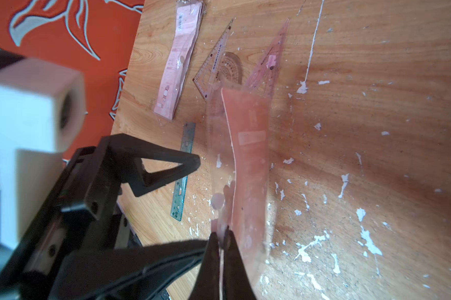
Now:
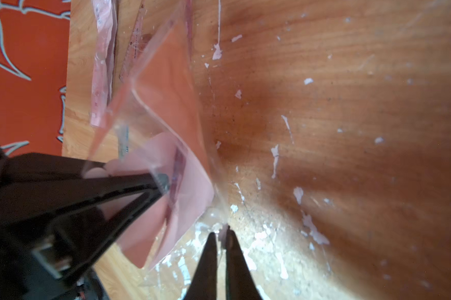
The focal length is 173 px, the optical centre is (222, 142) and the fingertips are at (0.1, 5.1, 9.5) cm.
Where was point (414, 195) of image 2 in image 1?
out of view
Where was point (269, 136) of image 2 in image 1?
[342, 166]
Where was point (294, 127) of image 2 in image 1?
[366, 164]
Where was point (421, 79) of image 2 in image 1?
out of view
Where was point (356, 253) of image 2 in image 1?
[403, 265]
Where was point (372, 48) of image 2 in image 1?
[445, 125]
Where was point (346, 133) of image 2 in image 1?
[411, 179]
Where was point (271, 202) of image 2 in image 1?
[334, 215]
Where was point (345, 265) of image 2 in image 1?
[392, 272]
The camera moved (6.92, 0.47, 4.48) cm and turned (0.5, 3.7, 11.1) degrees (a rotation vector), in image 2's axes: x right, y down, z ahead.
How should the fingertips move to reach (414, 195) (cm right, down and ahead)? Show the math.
Same point in image 1: out of view, so can't triangulate
Estimated depth: about 7.9 cm
Right of the camera: about 8.9 cm
Down from the camera: about 2.3 cm
From the fingertips = (right, down, depth) - fingertips = (8.9, 2.3, 7.9) - (0.1, 5.1, 9.5) = (8.8, -2.8, -1.6) cm
Would closing now pinch that exact spot? no
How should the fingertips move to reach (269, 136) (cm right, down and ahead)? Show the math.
Same point in image 1: (342, 166)
Lens distortion: small
Corrected for the turn = (342, 166) rotated by (-0.5, -3.7, -11.1) degrees = (329, 145)
Parallax in x = 329 - 269 = 60 px
Pixels from centre = 329 - 222 = 107 px
Depth = (focal length * move right - pixels from centre * move ahead) / parallax = (173 * 6.92 - 107 * 4.48) / 60 = (1197.16 - 479.36) / 60 = 717.8 / 60 = 12.0 cm
Right of the camera = (x - centre x) * depth / focal length = (269 - 222) * 12.0 / 173 = 3.3 cm
Down from the camera = (y - centre y) * depth / focal length = (136 - 142) * 12.0 / 173 = -0.4 cm
From the fingertips = (right, down, depth) - fingertips = (3.3, -0.4, 12.0) - (0.1, 5.1, 9.5) = (3.2, -5.5, 2.5) cm
Would closing now pinch that exact spot? no
